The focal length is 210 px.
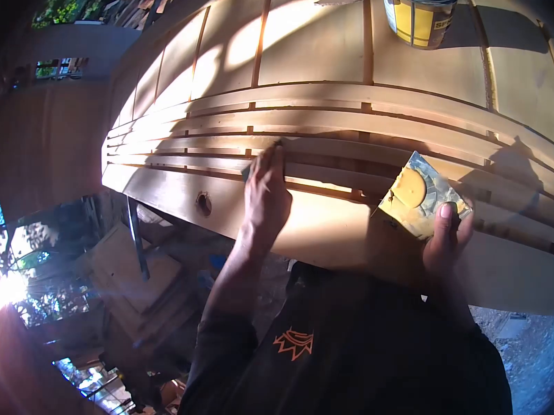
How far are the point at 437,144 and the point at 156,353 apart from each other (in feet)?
8.726

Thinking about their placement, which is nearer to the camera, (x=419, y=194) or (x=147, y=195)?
(x=419, y=194)

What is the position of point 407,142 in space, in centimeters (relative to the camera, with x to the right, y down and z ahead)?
(19.3, -10.0, 26.6)

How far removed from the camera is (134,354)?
1.480 m

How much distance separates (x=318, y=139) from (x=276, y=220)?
15.2 cm

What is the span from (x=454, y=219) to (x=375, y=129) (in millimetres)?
171

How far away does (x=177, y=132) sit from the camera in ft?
1.719

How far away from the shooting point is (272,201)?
29.9 cm

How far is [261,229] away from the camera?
0.294 meters

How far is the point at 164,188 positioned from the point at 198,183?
0.595ft

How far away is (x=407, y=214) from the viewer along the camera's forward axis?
0.237 metres

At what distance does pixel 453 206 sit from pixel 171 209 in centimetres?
65.7

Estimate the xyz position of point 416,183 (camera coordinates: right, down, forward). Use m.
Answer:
(0.159, -0.030, 0.205)

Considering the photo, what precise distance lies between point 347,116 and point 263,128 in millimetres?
162

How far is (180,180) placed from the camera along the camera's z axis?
0.538m

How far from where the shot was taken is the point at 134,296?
1.727 m

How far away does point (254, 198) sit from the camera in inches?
11.98

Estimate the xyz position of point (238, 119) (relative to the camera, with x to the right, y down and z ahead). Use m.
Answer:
(-0.079, -0.178, 0.400)

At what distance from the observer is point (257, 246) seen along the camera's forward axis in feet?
0.956
